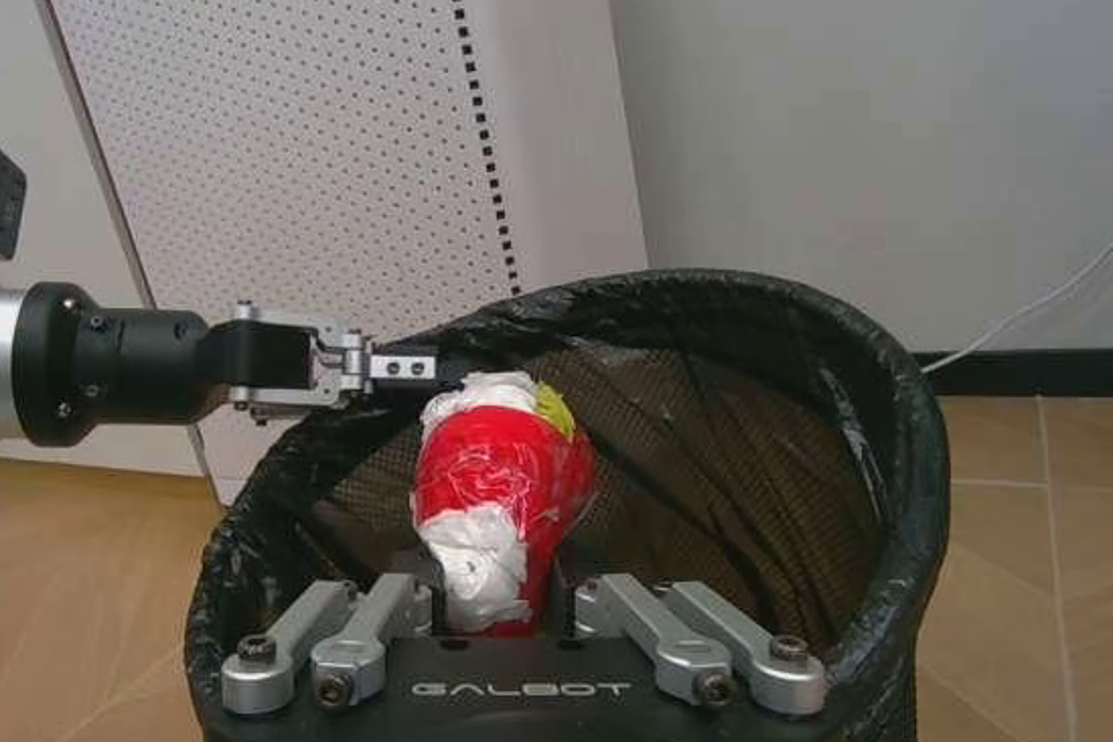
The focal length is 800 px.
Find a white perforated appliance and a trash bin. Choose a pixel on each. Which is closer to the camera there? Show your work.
White perforated appliance: pixel (353, 96), depth ≈ 72.0 cm
Trash bin: pixel (763, 376), depth ≈ 28.8 cm
Depths: 28.8 < 72.0
Answer: trash bin
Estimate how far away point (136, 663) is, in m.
0.864
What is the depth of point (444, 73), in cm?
66.6
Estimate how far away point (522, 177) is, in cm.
68.2
